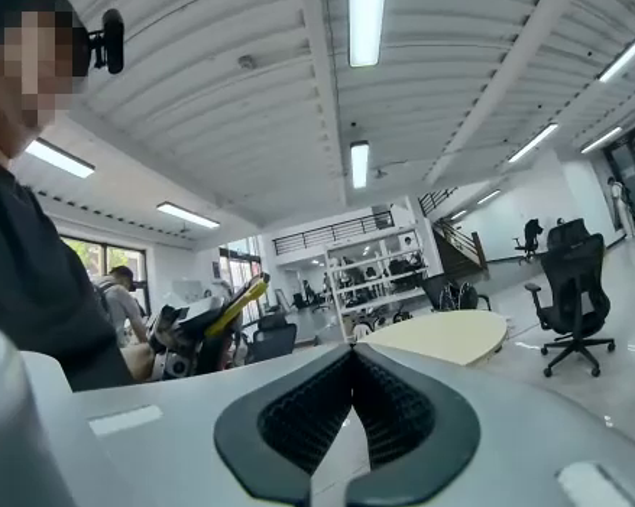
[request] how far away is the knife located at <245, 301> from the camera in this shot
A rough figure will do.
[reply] 25 centimeters
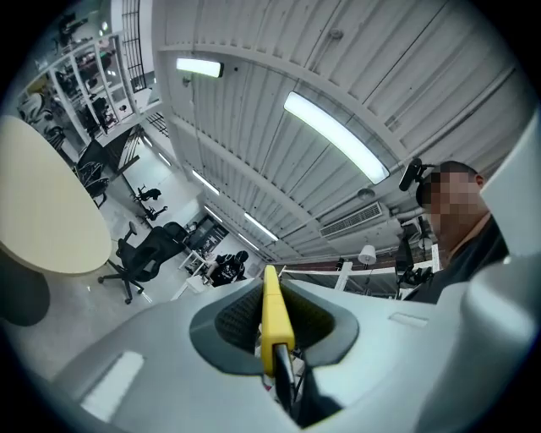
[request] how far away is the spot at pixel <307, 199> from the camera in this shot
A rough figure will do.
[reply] 231 centimeters
